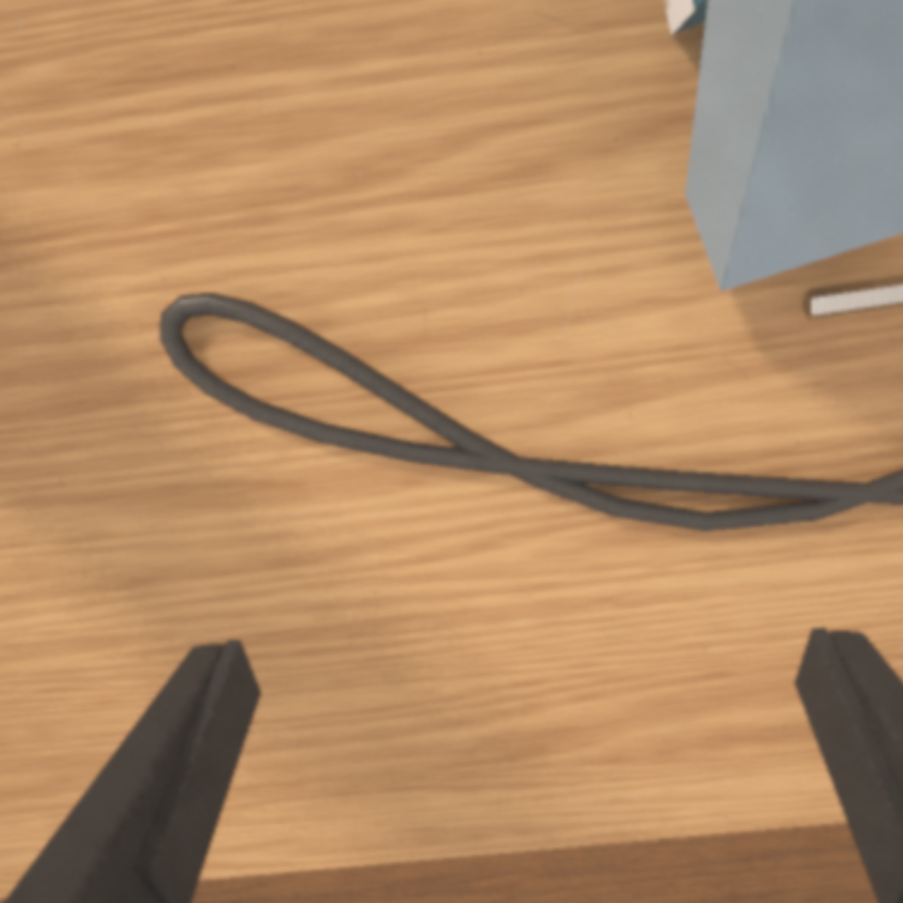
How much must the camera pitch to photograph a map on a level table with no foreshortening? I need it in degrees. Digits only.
18
